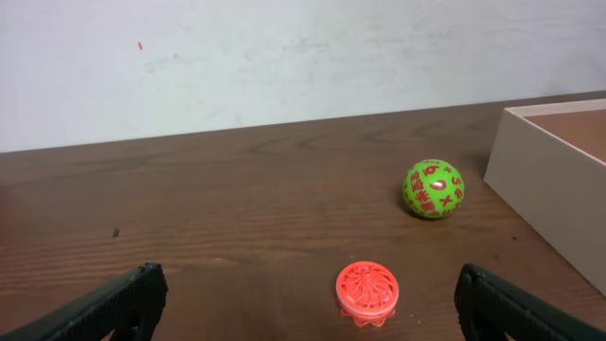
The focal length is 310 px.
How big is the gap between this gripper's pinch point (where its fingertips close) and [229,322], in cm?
20.5

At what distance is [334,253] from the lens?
0.32m

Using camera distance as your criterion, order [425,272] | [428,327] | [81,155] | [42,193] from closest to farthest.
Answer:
[428,327], [425,272], [42,193], [81,155]

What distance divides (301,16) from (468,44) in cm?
31.0

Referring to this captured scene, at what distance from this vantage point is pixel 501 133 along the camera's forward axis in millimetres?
363

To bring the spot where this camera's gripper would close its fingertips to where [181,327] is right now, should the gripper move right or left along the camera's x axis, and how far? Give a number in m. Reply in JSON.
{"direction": "left", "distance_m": 0.106}

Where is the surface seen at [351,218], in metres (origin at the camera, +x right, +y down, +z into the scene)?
(0.056, 0.056, 0.368)

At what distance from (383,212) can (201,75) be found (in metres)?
0.39

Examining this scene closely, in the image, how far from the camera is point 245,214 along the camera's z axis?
0.39 metres

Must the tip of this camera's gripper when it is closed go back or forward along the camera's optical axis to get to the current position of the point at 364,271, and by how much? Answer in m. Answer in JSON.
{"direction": "forward", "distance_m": 0.175}

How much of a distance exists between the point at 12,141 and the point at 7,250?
32.2cm

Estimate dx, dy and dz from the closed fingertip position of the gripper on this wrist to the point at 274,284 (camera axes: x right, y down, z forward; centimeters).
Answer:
(-2.9, 7.5, 19.9)

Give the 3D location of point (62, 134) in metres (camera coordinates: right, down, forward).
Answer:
(-0.454, -0.068, 0.570)

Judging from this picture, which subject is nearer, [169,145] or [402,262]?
[402,262]

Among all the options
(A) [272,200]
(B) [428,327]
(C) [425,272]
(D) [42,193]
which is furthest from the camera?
(D) [42,193]

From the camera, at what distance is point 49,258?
341 mm

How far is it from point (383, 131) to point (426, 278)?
323 mm

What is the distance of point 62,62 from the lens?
50.3 centimetres

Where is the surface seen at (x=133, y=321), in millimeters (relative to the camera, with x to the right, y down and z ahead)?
(-46, 40, 82)

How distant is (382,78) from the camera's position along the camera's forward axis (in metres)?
0.58

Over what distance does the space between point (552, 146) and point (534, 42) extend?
40.5 centimetres

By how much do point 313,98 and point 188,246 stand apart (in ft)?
1.18

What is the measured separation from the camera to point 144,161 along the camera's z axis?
1.695ft

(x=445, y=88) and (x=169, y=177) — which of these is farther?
(x=445, y=88)

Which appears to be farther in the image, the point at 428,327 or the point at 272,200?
the point at 272,200

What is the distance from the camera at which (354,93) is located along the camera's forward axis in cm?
58.7

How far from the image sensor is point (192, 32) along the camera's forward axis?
49.8cm
